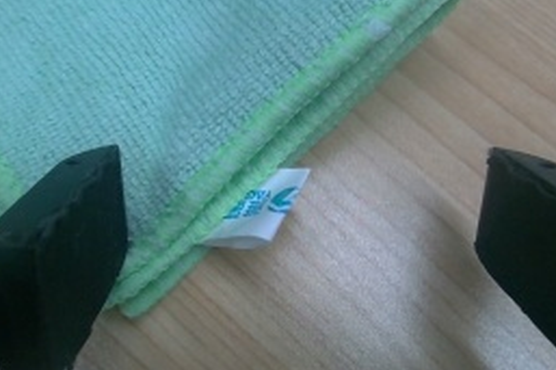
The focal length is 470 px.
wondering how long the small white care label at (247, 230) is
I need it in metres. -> 0.021
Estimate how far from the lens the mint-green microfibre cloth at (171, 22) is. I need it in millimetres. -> 114
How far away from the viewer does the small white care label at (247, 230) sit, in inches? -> 4.0
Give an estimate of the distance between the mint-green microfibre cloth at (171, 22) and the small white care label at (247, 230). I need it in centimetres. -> 5.3
